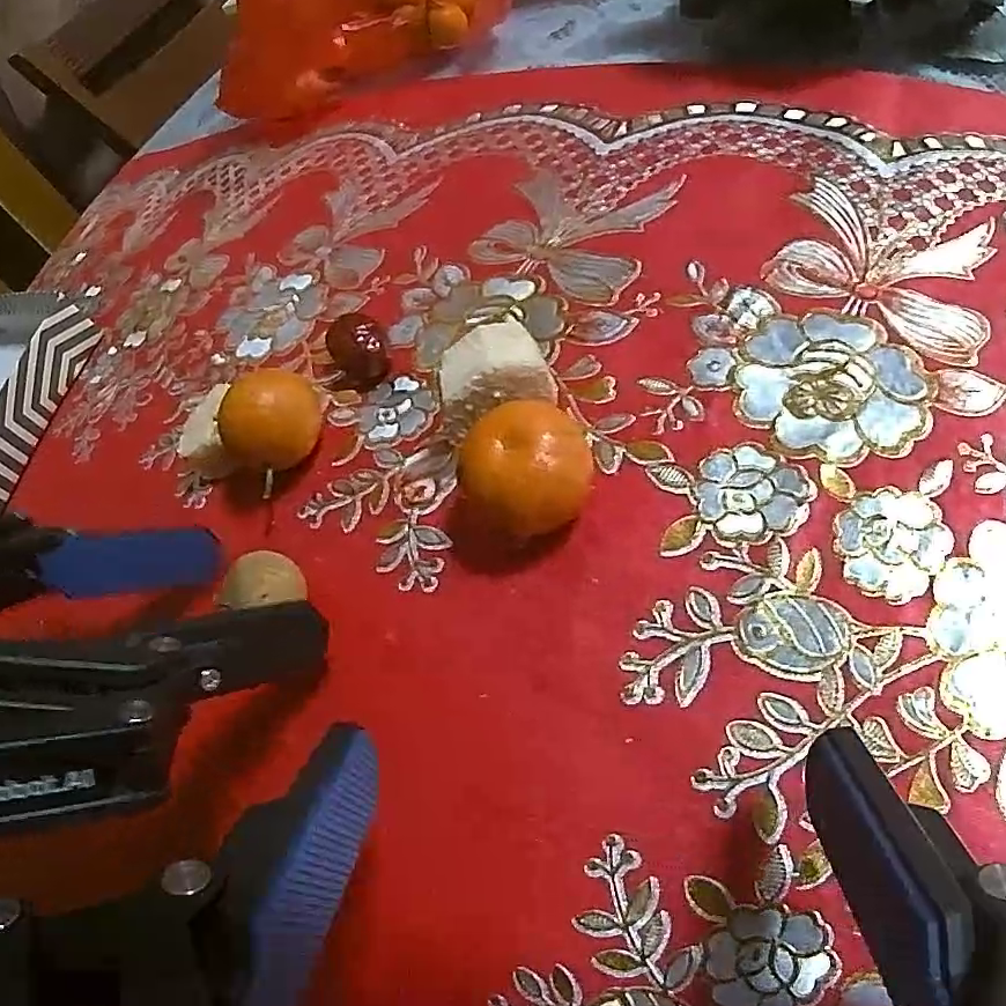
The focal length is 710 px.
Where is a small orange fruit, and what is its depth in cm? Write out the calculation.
Location: (527, 472)
Endpoints: (473, 425), (582, 507)
Size in the image = √((582 - 473)² + (507 - 425)²) = 136 px
True size ≈ 3.2 cm
Depth = focal length · true size / size in the image = 710 · 3.2 / 136 = 16.7 cm
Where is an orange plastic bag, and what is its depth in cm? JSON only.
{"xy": [289, 49], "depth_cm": 31.1}
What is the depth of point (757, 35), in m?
0.25
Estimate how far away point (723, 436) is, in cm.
17.9
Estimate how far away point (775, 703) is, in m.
0.15
